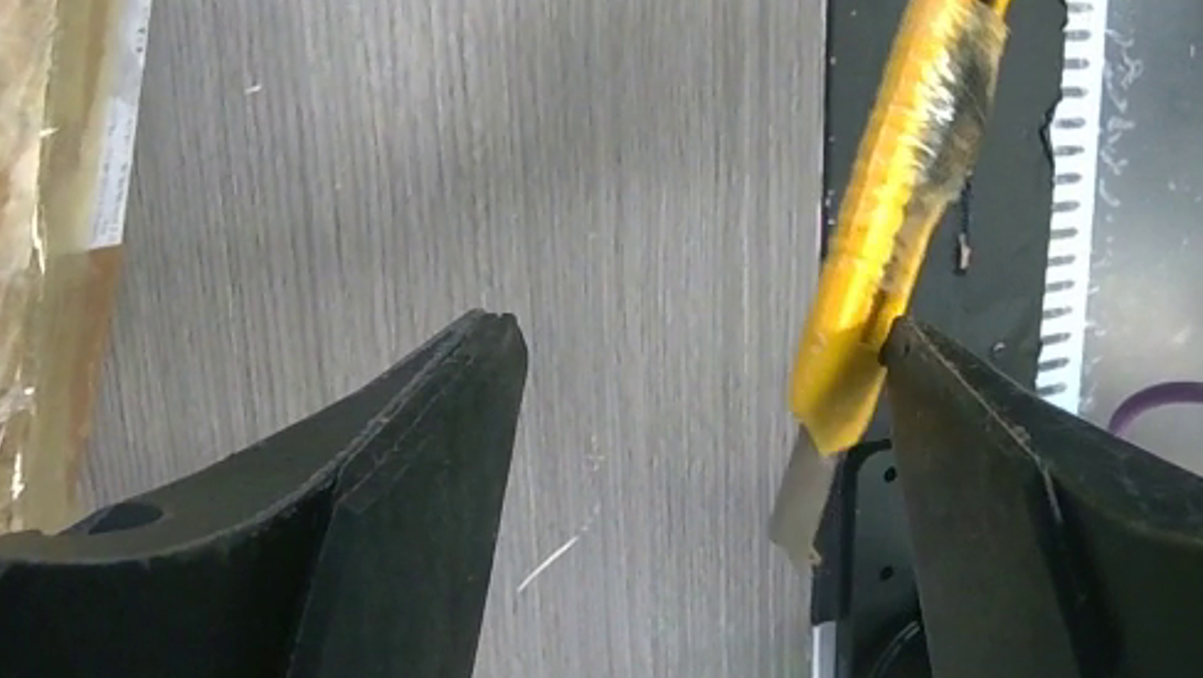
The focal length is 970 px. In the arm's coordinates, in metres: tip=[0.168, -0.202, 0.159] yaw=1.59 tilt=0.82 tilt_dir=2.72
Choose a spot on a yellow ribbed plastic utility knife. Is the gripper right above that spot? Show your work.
Yellow ribbed plastic utility knife: pixel (935, 92)
Spot straight below the gripper: (490, 211)
Error right in the image ≈ 0.029 m
Error up in the image ≈ 0.037 m
Image right, in the arm's axes = (cos(yaw), sin(yaw)) = (cos(1.59), sin(1.59)) = (-0.019, 1.000)
Image up, in the arm's axes = (-sin(yaw), cos(yaw)) = (-1.000, -0.019)
Move = error right * image right + error up * image up = 0.029 * (-0.019, 1.000) + 0.037 * (-1.000, -0.019) = (-0.038, 0.028) m
Target = tip + move = (0.168, -0.202) + (-0.038, 0.028) = (0.130, -0.174) m
Distance to move = sqrt((-0.038)^2 + 0.028^2) = 0.047 m
Lined up (within 0.02 m)? 0.047 >= 0.02, so no
